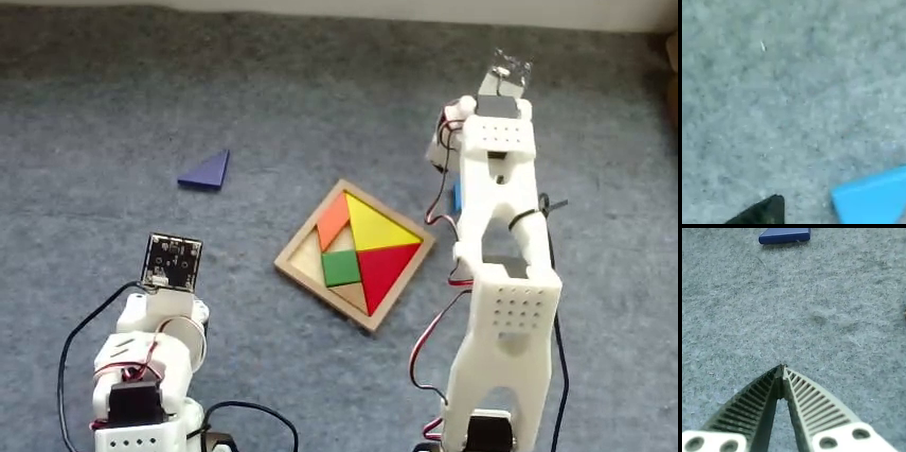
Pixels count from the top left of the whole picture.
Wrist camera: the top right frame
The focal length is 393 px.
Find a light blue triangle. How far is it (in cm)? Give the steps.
Location: (876, 205)
Edge pixels: (841, 185), (897, 220)
Size in pixels = √((897 − 841)² + (220 − 185)²) = 66 px
True size ≈ 2.3 cm
Distance from the camera = focal length × true size ÷ size in pixels = 393 × 2.3 ÷ 66 = 13.7 cm
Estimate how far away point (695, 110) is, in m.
0.145
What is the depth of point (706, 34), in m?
0.140
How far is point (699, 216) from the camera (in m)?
0.153
